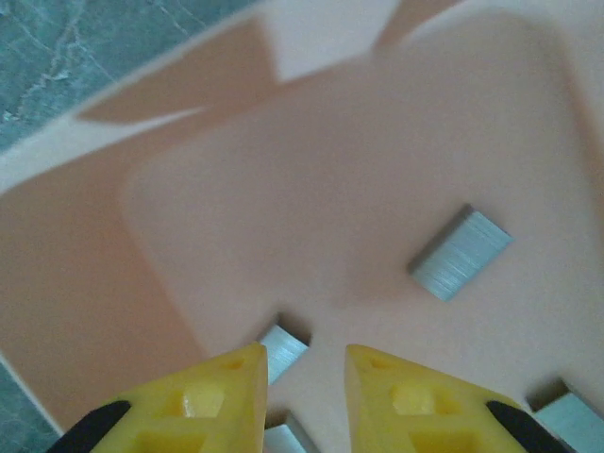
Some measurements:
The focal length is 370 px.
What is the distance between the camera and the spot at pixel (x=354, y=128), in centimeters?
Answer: Maybe 8.8 centimeters.
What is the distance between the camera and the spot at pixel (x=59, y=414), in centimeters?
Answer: Maybe 14.5 centimeters.
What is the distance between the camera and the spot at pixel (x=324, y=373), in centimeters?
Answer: Maybe 11.6 centimeters.
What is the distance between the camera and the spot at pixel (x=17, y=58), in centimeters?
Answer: Maybe 9.6 centimeters.
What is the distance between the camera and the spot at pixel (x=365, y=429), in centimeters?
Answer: Maybe 6.7 centimeters.
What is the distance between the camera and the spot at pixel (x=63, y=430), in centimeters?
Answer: Maybe 14.8 centimeters.
